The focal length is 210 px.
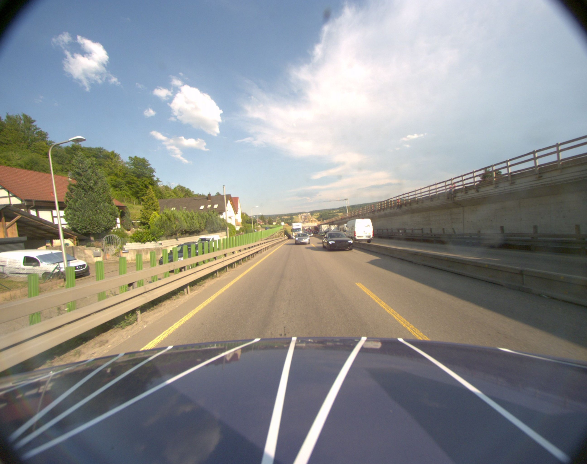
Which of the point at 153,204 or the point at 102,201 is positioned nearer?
the point at 102,201

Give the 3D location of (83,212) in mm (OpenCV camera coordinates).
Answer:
(-17129, -1733, 16701)

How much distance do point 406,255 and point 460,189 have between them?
14607 mm

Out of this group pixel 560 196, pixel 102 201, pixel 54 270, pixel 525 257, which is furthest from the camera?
pixel 102 201

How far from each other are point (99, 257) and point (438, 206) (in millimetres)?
32917

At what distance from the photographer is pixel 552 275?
6.36m

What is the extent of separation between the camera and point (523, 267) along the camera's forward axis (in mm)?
7628

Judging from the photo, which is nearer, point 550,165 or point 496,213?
point 550,165

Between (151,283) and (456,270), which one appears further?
(456,270)

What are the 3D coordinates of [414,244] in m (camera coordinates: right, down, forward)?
(11.22, 0.96, 19.26)

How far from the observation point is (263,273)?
8443 mm

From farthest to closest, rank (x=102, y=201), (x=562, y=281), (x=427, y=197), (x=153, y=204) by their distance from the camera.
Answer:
(x=153, y=204) → (x=427, y=197) → (x=102, y=201) → (x=562, y=281)

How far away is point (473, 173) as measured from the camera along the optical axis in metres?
17.3

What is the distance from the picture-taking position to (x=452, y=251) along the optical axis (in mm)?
12920

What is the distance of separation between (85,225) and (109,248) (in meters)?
2.47

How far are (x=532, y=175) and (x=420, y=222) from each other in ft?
46.2

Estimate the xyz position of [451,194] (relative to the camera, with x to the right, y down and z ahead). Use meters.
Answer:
(15.18, -3.78, 19.89)

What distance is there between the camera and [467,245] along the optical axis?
647 inches

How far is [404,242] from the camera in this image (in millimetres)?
22344

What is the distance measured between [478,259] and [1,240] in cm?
2738

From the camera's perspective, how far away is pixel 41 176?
76.5ft

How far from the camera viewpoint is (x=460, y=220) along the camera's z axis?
20456 millimetres

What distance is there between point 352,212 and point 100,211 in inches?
1967
